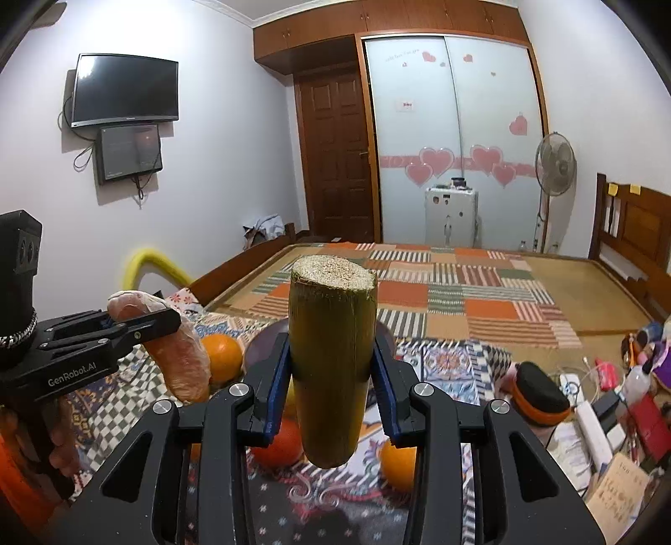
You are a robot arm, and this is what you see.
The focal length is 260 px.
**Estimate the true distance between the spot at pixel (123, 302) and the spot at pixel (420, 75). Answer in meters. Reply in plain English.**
Close to 2.31 meters.

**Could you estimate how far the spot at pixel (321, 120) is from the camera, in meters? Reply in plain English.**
2.46 meters from the camera.

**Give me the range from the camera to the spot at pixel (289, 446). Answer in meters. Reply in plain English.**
Maybe 0.18 meters.

